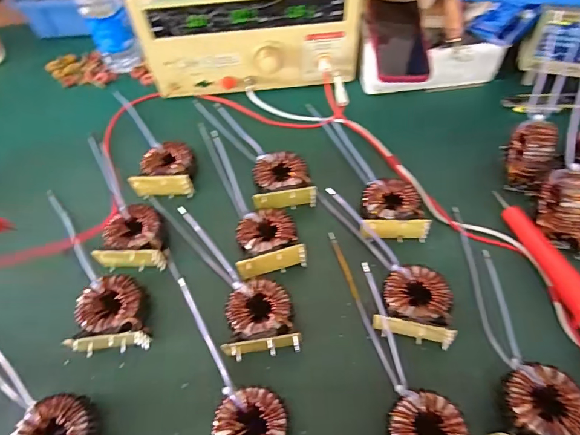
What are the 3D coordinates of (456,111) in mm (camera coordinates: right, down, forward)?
(258, -164, 619)

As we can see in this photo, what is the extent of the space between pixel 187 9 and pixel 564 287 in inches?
22.59

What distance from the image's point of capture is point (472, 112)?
0.61m

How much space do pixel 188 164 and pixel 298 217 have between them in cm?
16.5

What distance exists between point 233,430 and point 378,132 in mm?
464

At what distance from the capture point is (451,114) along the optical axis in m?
0.62

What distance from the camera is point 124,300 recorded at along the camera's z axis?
426mm

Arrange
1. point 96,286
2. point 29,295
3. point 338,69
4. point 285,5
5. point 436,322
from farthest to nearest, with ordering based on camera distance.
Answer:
1. point 338,69
2. point 285,5
3. point 29,295
4. point 96,286
5. point 436,322

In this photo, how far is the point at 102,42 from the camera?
659 millimetres

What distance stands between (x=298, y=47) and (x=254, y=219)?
0.930 feet

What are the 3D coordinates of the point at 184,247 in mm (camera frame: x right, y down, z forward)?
(-132, 37, 497)

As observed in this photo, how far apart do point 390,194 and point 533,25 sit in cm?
30.5

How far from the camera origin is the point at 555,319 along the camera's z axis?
42.8 cm

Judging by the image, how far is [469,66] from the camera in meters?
0.59

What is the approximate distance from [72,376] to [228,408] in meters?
0.18

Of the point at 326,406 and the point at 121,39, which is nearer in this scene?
the point at 326,406

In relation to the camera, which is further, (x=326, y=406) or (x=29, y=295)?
(x=29, y=295)

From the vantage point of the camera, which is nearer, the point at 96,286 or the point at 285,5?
the point at 96,286

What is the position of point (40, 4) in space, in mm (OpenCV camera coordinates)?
(-462, -395, 735)

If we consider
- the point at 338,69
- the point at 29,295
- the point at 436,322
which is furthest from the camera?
the point at 338,69

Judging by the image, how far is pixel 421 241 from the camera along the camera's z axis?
1.568 ft

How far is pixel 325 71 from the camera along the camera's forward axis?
1.983 ft

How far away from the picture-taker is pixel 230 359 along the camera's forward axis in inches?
16.37
